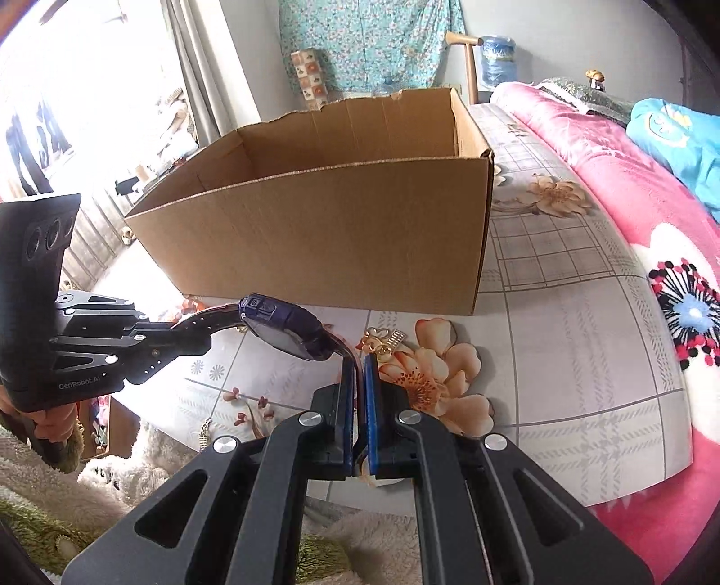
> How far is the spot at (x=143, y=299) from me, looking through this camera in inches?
Approx. 11.3 inches.
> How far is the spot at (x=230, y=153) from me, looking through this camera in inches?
Approx. 12.4 inches.
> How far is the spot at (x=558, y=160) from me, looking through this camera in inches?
Approx. 10.6 inches.
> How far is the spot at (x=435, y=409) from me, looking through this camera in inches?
Approx. 5.7 inches.
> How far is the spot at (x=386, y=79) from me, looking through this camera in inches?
Approx. 61.9 inches.
